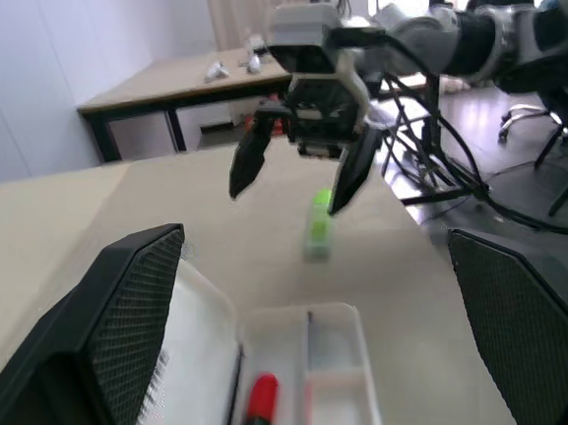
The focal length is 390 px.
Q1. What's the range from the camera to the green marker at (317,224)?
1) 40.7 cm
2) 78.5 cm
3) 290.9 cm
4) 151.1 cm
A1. 1)

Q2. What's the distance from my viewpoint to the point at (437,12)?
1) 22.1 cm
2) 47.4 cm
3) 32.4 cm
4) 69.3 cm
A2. 3)

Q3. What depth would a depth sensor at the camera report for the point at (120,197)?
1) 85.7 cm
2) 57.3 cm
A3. 2)

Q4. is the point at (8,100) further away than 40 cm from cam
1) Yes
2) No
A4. 1)

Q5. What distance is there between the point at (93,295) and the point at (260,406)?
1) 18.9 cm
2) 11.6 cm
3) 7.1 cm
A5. 1)

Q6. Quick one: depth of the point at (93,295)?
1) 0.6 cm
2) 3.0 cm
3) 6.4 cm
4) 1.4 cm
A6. 3)

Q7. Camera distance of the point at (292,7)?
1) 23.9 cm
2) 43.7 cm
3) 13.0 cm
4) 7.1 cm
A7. 1)

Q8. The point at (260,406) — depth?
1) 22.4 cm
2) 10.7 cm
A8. 1)

